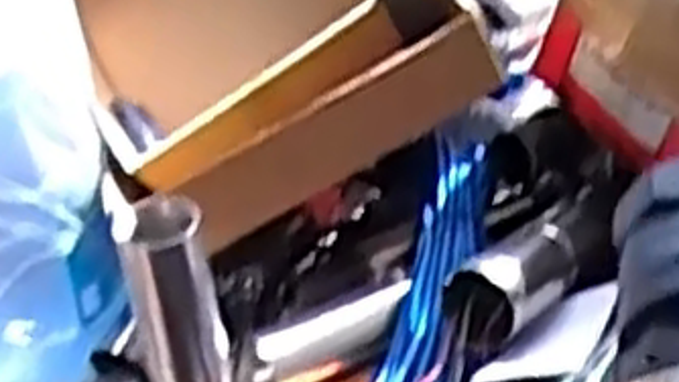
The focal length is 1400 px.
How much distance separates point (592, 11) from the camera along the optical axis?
1.281 meters

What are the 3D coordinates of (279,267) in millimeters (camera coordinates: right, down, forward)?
(-57, 73, 1341)

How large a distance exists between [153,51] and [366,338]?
50.1 cm

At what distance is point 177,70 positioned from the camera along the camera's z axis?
64.17 inches

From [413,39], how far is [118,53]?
449 millimetres

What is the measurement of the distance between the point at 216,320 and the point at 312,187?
0.206 meters

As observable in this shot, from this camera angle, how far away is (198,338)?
3.733 ft

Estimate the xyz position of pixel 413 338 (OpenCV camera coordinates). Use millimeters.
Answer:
(66, 130, 1233)

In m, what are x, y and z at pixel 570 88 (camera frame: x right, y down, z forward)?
(0.218, -0.097, 1.326)

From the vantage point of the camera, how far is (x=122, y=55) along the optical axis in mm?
1608

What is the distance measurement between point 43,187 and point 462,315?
0.388 meters

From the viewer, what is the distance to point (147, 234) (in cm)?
108.9

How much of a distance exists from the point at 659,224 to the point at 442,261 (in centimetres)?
88.4

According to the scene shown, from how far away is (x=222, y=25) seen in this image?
1.626m

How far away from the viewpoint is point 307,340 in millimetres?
1262

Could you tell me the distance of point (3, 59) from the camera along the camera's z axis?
3.979 feet

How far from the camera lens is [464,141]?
54.61 inches

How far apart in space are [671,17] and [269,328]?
0.454m
